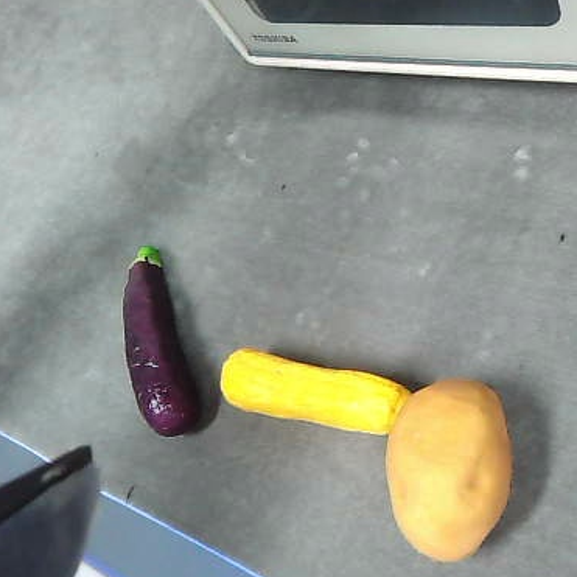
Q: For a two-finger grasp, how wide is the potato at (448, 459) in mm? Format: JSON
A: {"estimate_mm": 62}
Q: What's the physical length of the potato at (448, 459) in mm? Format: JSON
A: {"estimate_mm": 90}
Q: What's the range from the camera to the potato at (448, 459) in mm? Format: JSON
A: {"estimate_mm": 338}
